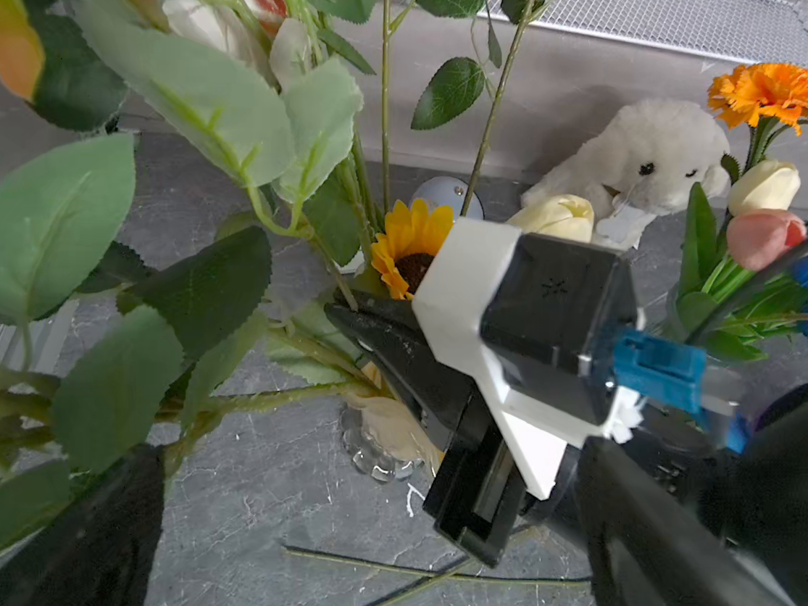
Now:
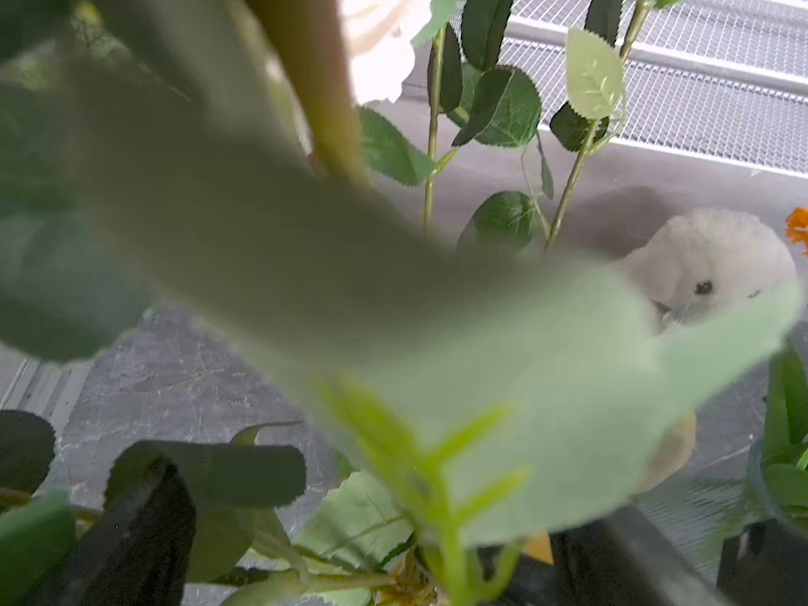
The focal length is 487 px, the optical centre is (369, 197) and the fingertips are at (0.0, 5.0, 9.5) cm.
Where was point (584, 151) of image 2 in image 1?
[524, 20]
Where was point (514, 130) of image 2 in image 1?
[464, 3]
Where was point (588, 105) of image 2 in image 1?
out of view
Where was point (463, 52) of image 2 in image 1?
out of view
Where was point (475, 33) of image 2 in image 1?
out of view
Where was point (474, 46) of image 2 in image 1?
out of view
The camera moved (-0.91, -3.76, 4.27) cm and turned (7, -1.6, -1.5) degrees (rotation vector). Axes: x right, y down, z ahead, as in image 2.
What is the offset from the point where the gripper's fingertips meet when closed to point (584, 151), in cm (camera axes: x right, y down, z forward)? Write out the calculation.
In image 1: (524, 20)
Lens distortion: small, but non-square pixels can throw off triangulation
Depth by eye ≈ 24.8 cm
Right of the camera ≈ 11.0 cm
Down from the camera ≈ -2.2 cm
From the fingertips = (right, down, depth) − fingertips = (11.0, -2.2, 24.8) − (0.0, 5.0, 9.5) = (11.0, -7.2, 15.3) cm
Between the fingers? no
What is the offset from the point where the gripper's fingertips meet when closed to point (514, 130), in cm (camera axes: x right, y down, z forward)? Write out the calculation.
In image 1: (464, 3)
Lens distortion: small, but non-square pixels can throw off triangulation
Depth by eye ≈ 25.5 cm
Right of the camera ≈ 7.6 cm
Down from the camera ≈ -3.3 cm
From the fingertips = (right, down, depth) − fingertips = (7.6, -3.3, 25.5) − (0.0, 5.0, 9.5) = (7.6, -8.3, 16.0) cm
Between the fingers? no
